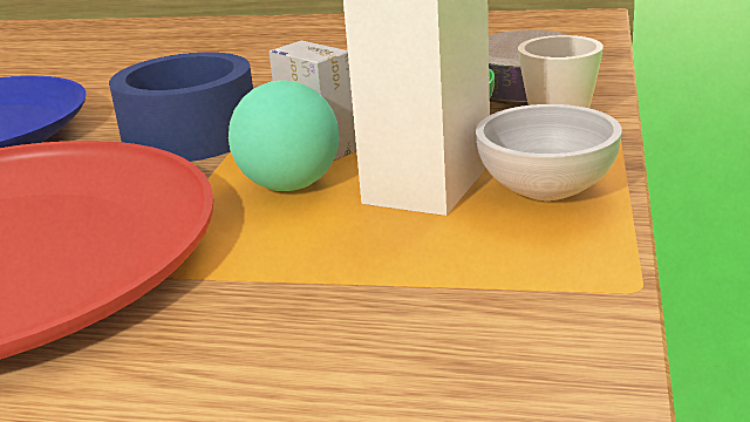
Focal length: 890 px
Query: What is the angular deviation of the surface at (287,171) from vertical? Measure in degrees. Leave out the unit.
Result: 18
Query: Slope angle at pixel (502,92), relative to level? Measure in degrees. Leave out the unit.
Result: 90
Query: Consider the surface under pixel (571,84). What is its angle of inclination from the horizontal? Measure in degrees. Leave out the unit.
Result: 80
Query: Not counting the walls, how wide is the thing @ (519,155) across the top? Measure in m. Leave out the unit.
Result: 0.073
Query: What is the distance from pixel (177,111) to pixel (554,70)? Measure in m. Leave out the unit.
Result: 0.248
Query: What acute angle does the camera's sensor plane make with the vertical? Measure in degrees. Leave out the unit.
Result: 26
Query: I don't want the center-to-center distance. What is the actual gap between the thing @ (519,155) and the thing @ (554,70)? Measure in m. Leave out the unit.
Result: 0.046
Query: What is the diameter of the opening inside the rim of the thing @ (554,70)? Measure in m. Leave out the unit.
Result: 0.048
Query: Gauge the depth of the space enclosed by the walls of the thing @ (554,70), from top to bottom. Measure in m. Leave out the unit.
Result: 0.044
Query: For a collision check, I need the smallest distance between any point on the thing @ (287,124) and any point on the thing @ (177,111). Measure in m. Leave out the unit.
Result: 0.046
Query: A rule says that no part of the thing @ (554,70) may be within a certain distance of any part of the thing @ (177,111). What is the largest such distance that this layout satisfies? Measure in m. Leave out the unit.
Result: 0.186
